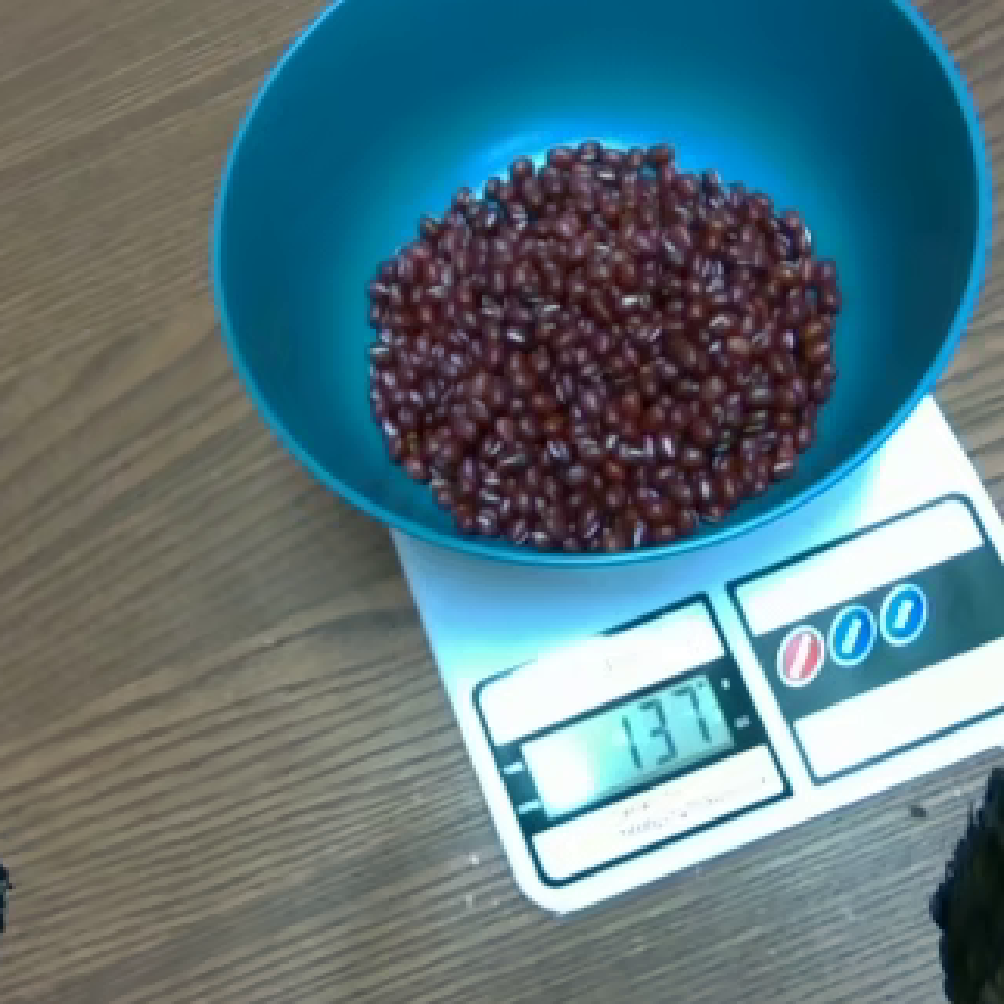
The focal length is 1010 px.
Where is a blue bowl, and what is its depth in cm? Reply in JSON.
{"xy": [520, 41], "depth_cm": 27.4}
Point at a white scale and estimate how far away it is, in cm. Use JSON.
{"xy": [707, 691], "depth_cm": 26.4}
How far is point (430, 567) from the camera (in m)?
0.28
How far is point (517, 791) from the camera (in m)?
0.26
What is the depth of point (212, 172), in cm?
36.5
